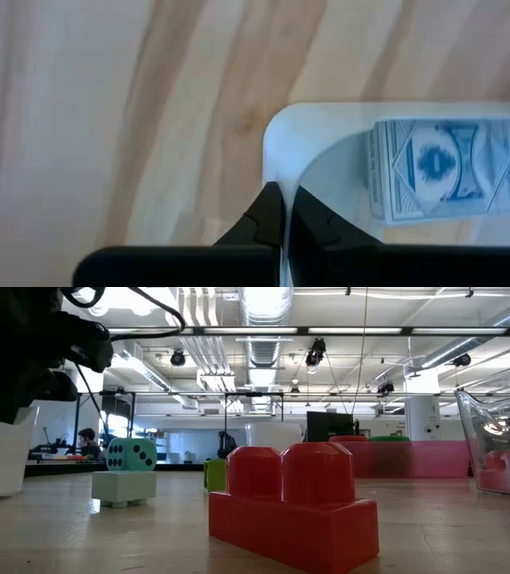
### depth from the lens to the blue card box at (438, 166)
15.2 cm, roughly.

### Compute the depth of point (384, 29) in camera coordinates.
Close to 15.3 cm.

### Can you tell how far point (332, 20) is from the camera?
Around 14.6 cm.

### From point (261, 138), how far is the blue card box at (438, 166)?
They're about 10.7 cm apart.

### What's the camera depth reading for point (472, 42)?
Around 16.7 cm.

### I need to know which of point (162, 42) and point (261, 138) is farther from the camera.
Point (261, 138), it's more distant.

